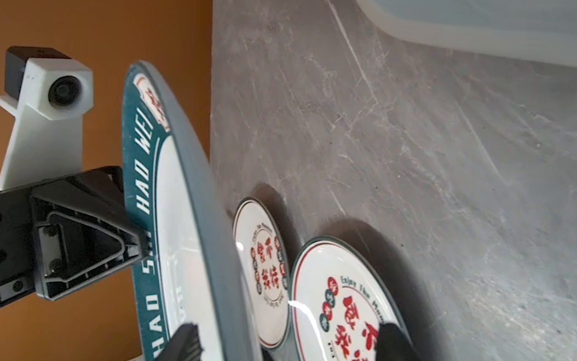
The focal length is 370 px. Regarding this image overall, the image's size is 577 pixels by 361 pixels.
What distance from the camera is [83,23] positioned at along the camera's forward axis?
640 mm

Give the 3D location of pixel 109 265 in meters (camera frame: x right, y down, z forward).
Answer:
(-0.104, 0.045, 0.222)

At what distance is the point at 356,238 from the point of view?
1.255ft

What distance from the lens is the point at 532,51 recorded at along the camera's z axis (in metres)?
0.130

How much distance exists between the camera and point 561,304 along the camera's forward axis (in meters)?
0.223

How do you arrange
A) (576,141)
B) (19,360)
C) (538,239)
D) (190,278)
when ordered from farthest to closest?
(19,360) → (538,239) → (576,141) → (190,278)

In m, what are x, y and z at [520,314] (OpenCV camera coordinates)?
(0.146, 0.077, 0.245)

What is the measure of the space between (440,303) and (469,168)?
103 mm

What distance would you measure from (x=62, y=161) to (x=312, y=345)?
0.336 m

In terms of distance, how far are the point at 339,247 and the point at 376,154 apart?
9.6 centimetres

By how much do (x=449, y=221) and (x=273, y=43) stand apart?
32.7 cm

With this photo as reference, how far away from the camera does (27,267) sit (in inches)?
9.11

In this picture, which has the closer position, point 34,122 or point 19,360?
point 34,122

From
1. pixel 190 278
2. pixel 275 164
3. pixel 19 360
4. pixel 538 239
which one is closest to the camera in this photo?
pixel 190 278

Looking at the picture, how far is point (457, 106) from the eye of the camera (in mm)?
262

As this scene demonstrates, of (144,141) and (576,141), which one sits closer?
(144,141)

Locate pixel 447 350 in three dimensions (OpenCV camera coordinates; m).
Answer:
(0.121, 0.119, 0.300)

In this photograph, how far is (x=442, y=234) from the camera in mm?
289

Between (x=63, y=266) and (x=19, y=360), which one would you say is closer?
(x=63, y=266)

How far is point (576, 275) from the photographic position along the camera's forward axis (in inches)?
8.40

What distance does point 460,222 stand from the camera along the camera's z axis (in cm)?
27.3

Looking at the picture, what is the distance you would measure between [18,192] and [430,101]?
0.931 feet

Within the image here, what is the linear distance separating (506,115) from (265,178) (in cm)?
36.5
